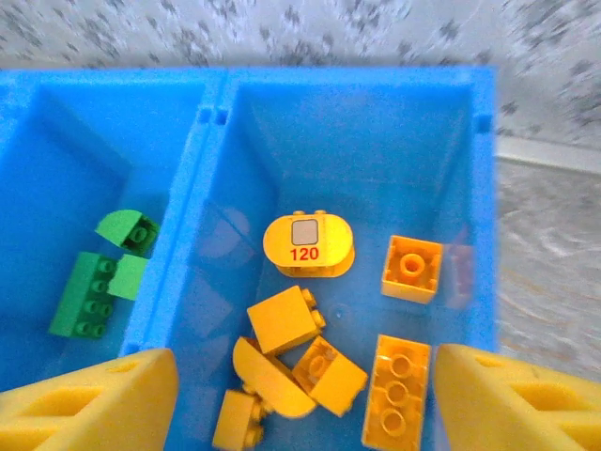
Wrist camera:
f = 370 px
Operator: To drag a selection box from the center of the green brick at [84, 310] to the center of the orange-yellow lego at [392, 422] in top-origin pixel coordinates, would the y displacement be negative or positive? Format: JSON
Robot: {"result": "positive"}
Operator: In a left-right flipped copy of this picture, which side would the green brick at [84, 310] be on relative to the orange-yellow lego at [392, 422], left or right? Format: JSON
Robot: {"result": "right"}
Operator: Hit the orange-yellow lego at [392, 422] from its left side, as seen in the image: would it move toward the picture's middle? Format: JSON
Robot: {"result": "no"}
Operator: If this photo were flipped upside down, would the green brick at [84, 310] appear above the orange-yellow lego at [392, 422]? Format: JSON
Robot: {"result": "no"}
